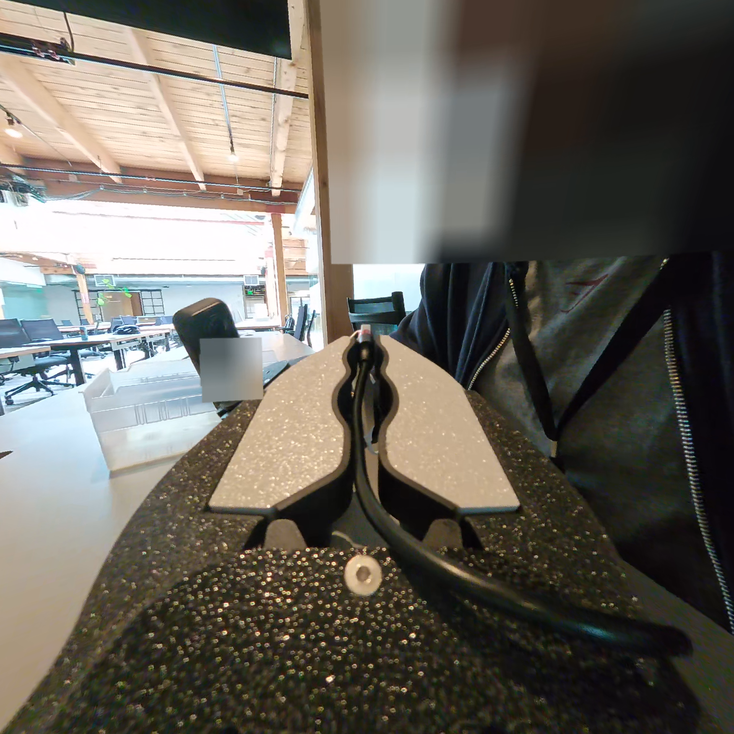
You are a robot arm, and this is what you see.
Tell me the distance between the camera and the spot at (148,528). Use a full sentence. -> Measured from the camera, the spot at (148,528) is 2.3 inches away.
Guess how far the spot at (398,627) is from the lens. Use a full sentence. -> In camera coordinates, the spot at (398,627) has a depth of 1.7 inches.
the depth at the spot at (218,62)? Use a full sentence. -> The z-distance from the camera to the spot at (218,62) is 121.2 inches.
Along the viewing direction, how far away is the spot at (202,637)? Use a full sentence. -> The distance from the camera to the spot at (202,637) comes out to 1.7 inches.
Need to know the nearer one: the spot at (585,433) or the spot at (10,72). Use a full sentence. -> Out of the spot at (585,433) and the spot at (10,72), closest to the camera is the spot at (585,433).
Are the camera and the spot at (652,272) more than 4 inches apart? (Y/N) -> Y
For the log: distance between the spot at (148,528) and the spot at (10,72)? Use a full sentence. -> The spot at (10,72) lies at a distance from the spot at (148,528) of about 201.9 inches.
